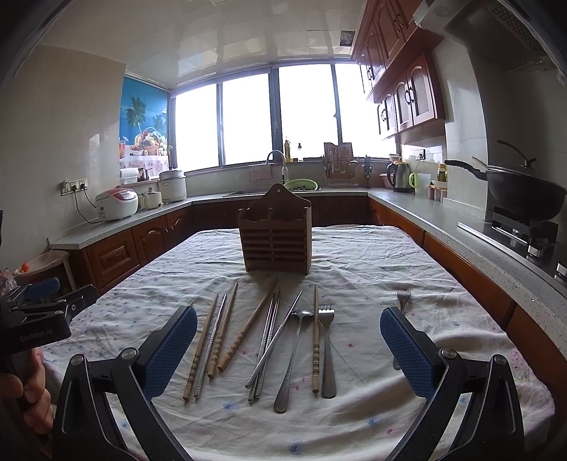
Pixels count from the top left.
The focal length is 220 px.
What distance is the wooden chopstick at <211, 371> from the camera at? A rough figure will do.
21cm
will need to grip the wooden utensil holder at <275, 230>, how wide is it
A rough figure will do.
15cm
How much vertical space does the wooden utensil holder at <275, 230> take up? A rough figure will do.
15cm
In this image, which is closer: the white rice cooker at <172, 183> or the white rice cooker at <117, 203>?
the white rice cooker at <117, 203>
